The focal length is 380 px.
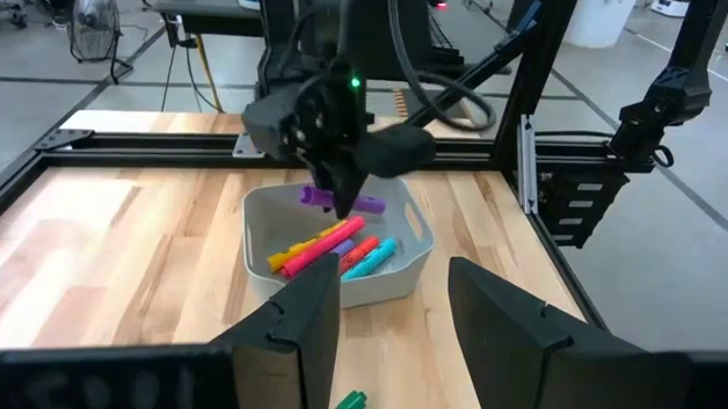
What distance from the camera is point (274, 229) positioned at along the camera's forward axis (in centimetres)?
48.0

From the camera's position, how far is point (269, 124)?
272 mm

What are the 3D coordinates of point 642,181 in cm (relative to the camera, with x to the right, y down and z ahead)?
(155.0, -12.9, 206.4)

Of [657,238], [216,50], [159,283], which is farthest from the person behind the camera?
[216,50]

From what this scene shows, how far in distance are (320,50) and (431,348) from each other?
30.3 centimetres

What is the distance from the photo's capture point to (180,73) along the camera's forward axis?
2.789m

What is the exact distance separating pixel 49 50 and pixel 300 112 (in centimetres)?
381.6

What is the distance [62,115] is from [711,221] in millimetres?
3648

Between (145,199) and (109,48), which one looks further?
(109,48)

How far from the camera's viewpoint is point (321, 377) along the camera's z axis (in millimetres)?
79

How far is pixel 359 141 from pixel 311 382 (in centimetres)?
24.2

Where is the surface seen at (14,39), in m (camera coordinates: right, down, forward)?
(-2.879, -1.355, 3.083)

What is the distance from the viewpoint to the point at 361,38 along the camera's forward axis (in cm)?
23.7

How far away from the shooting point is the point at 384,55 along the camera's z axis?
0.808ft

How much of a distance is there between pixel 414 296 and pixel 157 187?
402mm

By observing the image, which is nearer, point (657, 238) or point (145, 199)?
point (145, 199)

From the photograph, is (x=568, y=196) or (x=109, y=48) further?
(x=109, y=48)

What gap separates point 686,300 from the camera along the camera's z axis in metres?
1.466

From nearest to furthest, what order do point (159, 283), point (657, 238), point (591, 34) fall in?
point (159, 283) → point (657, 238) → point (591, 34)

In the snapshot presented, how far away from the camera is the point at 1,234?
0.461m

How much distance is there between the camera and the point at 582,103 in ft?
8.953

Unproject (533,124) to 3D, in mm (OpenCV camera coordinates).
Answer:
(260, -122, 573)

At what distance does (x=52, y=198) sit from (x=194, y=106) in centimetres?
212.1
